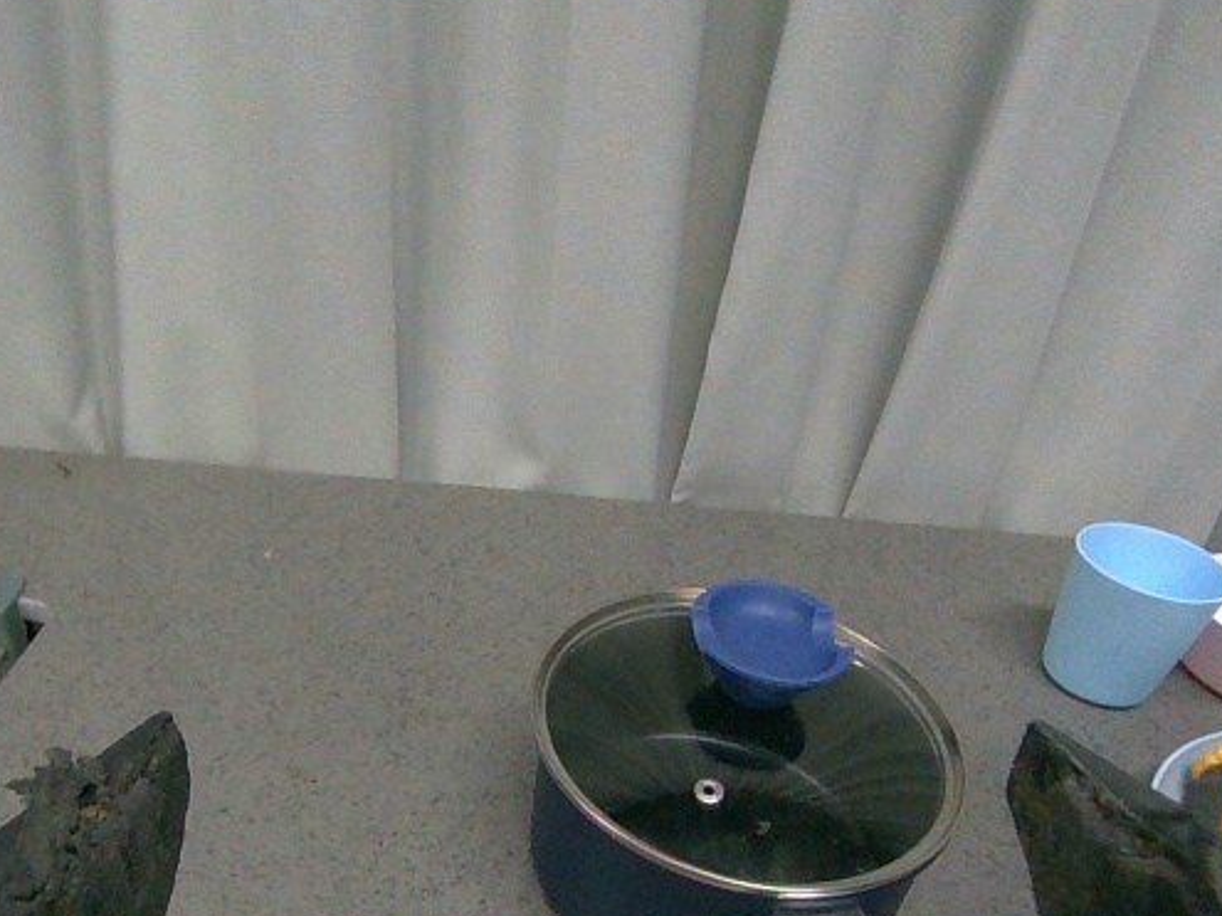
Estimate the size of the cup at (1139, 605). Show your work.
Physical size ~ 10.5 cm
Edges: (1107, 704), (1165, 531)
Size in the image = sqrt((1165 - 1107)**2 + (704 - 531)**2) = 182 px
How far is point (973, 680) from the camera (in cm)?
57.1
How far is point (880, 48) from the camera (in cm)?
53.7
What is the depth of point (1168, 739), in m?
0.539
